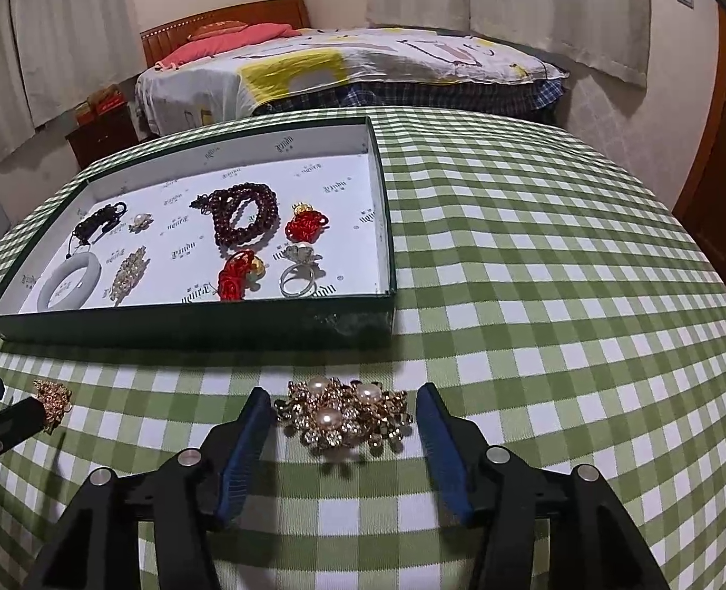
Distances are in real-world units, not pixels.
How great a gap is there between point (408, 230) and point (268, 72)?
1.573 ft

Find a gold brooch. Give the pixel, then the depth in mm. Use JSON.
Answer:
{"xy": [345, 419], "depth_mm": 111}

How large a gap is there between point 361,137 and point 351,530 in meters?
0.279

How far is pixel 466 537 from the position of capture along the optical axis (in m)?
0.086

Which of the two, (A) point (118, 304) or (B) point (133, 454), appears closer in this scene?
(B) point (133, 454)

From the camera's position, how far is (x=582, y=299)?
0.156 m

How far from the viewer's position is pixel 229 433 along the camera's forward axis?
0.082 m

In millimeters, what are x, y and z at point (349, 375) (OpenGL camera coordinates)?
(-6, -34, -133)

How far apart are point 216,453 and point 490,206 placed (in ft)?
0.729

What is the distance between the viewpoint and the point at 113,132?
1398 millimetres

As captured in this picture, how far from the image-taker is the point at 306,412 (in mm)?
115

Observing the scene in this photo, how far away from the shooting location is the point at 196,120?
2.221ft

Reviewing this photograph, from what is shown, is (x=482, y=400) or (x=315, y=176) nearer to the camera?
(x=482, y=400)

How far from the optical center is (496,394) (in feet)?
0.405

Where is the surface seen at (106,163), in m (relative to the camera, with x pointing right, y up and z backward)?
(-0.489, 0.266, -0.438)

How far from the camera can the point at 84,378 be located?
128mm

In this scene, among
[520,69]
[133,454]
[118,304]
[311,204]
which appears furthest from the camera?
[520,69]

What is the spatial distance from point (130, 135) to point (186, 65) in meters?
0.629
